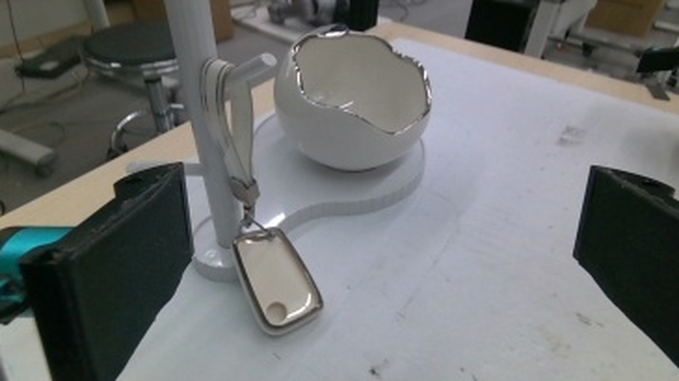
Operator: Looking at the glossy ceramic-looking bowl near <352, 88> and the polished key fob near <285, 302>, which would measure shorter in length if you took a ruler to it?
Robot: polished key fob
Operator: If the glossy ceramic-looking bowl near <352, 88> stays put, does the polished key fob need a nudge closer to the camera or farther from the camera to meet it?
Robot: farther
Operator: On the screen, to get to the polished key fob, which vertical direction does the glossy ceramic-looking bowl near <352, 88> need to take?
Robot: down
